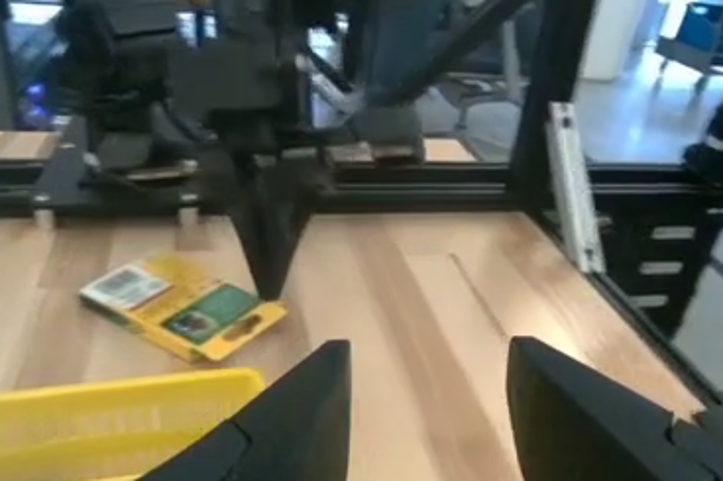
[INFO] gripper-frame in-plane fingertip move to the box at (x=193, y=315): 0.129 metres left; 0.117 metres down
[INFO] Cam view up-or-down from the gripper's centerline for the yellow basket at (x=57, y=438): Down
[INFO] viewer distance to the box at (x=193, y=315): 0.401 metres
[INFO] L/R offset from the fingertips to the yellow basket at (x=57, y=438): 0.150 metres left
